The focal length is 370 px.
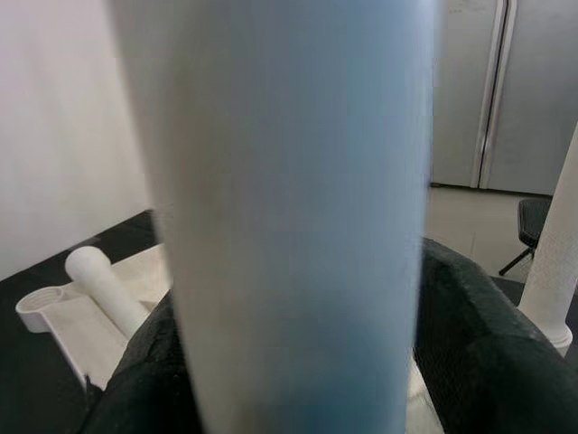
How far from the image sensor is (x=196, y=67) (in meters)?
0.058

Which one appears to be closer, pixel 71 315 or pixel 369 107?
pixel 369 107

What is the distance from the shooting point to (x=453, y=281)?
67 mm

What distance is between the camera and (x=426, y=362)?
0.069m

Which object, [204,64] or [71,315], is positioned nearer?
[204,64]

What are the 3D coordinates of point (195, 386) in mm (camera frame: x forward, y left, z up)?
(67, 18, -31)

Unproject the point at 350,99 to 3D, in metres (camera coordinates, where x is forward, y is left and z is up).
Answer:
(0.057, -0.009, 0.019)

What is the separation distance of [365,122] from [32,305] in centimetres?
60.6

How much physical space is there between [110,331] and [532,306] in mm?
497

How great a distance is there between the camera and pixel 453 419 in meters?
0.060

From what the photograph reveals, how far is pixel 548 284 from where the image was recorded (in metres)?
0.385

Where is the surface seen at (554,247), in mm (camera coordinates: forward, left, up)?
(369, -269, -30)

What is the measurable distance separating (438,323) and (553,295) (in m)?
0.412

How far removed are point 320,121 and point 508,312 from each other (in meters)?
0.046

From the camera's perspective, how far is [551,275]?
1.249 feet

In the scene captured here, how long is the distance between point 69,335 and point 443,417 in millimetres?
502

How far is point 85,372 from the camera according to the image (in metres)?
0.402

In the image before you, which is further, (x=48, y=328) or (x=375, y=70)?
(x=48, y=328)

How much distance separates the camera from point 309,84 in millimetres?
55

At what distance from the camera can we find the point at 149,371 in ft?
0.201

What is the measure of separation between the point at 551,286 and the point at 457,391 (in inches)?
16.16
